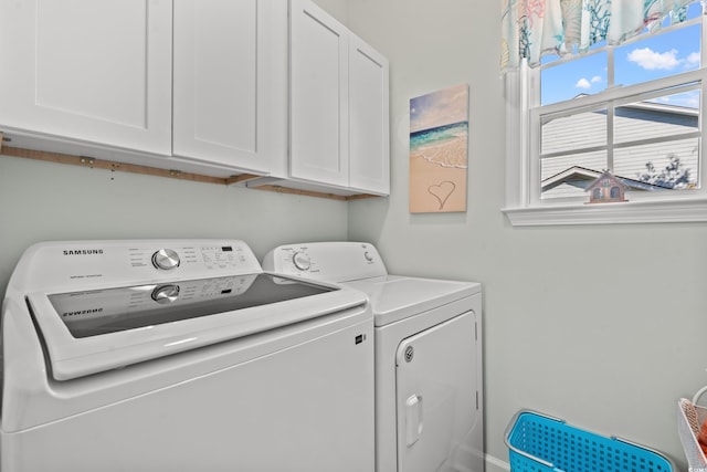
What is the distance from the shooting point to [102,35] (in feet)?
3.11

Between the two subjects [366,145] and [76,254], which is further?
[366,145]

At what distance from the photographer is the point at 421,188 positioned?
1903mm

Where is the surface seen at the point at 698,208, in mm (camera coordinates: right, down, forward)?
(1234, -99, 1184)

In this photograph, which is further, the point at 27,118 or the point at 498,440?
the point at 498,440

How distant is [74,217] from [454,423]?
169 centimetres

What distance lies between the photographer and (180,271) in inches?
48.4

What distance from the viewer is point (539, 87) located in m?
1.65

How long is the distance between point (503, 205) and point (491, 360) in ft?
2.60

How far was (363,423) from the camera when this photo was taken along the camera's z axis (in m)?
1.00

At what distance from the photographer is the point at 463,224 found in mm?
1774

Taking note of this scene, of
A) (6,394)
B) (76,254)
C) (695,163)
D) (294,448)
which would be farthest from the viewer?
(695,163)

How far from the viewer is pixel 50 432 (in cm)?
47

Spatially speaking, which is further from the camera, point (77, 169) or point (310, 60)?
point (310, 60)

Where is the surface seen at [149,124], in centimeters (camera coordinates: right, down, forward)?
(-64, -35, 105)

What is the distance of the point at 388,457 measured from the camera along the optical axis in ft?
3.55

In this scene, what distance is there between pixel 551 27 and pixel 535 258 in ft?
3.25

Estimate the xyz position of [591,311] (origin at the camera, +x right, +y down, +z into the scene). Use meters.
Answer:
(1.03, 0.32, 1.43)

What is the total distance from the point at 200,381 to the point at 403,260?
59.0 inches

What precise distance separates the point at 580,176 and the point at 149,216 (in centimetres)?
192

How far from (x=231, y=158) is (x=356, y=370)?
88cm

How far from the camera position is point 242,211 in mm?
1662

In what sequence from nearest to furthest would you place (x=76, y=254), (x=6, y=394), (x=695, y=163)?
(x=6, y=394), (x=76, y=254), (x=695, y=163)
